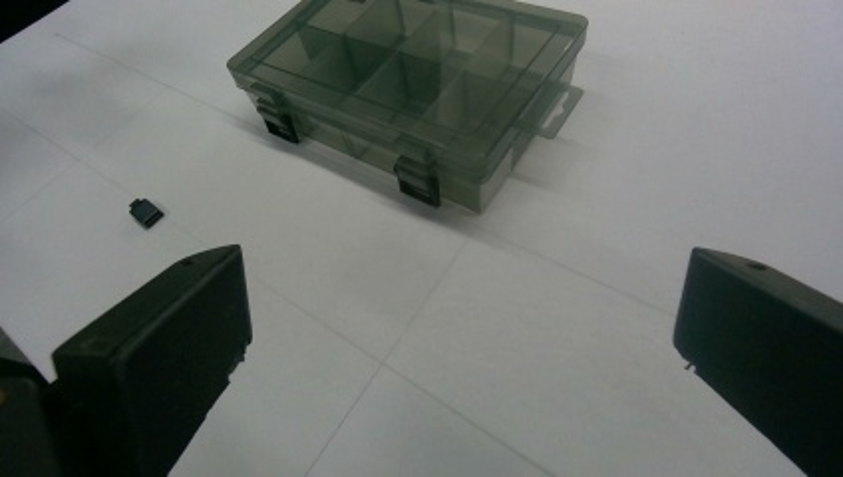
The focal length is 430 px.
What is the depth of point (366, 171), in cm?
28.4
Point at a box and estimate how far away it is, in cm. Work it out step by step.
Position in the image: (422, 84)
Edge pixels: (255, 106), (573, 106)
Size in pixels = 573 - 255 = 318 px
True size ≈ 20.2 cm
Distance = focal length × true size / size in pixels = 430 × 20.2 / 318 = 27.3 cm
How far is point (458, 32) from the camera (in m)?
0.321
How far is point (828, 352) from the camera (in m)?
0.063
